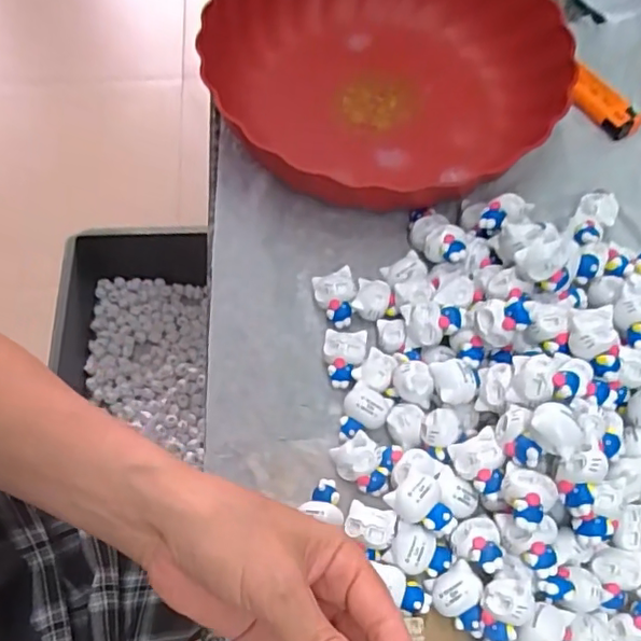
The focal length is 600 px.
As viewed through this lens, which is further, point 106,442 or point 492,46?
point 492,46

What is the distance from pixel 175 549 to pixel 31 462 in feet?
0.292

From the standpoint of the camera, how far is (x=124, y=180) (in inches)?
67.20

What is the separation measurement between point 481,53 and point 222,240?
253mm

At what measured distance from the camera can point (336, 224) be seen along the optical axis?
0.433 metres

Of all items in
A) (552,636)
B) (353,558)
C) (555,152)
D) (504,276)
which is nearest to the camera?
(353,558)

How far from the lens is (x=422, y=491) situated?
0.957 feet

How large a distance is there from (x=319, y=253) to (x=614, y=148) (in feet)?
0.758

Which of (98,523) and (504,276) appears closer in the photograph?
(98,523)

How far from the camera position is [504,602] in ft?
0.862

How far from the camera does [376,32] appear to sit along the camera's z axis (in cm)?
53.3

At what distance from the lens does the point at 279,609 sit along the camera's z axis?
0.202 meters

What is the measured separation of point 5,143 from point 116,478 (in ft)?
5.493

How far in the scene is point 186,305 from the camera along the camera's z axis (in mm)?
1209

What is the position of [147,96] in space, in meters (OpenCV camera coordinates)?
(-0.424, -0.511, 1.580)

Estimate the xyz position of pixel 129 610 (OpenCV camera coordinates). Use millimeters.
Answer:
(-162, 245, 462)

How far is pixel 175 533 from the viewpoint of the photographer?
0.222m

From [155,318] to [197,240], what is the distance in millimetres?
188

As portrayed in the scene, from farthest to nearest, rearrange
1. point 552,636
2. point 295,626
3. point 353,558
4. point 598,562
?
point 598,562 → point 552,636 → point 353,558 → point 295,626

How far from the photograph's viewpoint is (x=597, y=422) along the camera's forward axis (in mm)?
298

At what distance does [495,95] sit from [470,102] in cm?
1.9

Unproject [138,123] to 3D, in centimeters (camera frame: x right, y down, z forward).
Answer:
(-46.4, -46.8, 163.4)

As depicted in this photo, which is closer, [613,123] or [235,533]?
[235,533]
